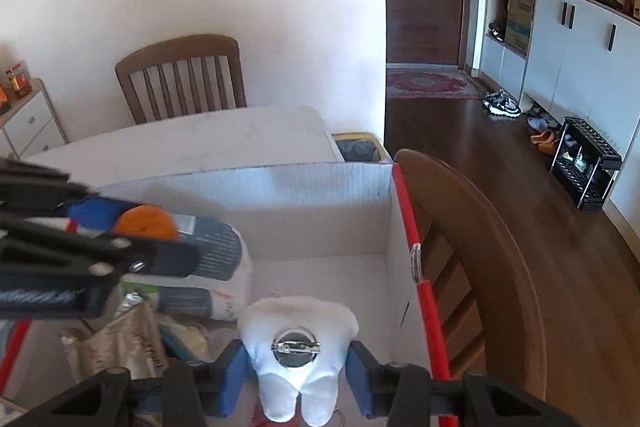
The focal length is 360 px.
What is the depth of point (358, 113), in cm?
120.4
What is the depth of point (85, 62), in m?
0.929
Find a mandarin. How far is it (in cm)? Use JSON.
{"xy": [144, 222], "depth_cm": 15.9}
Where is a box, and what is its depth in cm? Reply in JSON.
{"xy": [320, 213], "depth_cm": 29.3}
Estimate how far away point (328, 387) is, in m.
0.125
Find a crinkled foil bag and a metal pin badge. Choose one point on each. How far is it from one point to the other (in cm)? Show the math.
Crinkled foil bag: pixel (130, 335), depth ~ 20.1 cm
Metal pin badge: pixel (299, 347), depth ~ 12.0 cm
Gap in the image plane ~ 10.5 cm
Depth gap = 20.1 - 12.0 = 8.1 cm
Straight-line distance = sqrt(gap in the image plane**2 + depth gap**2) = sqrt(10.5**2 + 8.1**2) = 13.3 cm
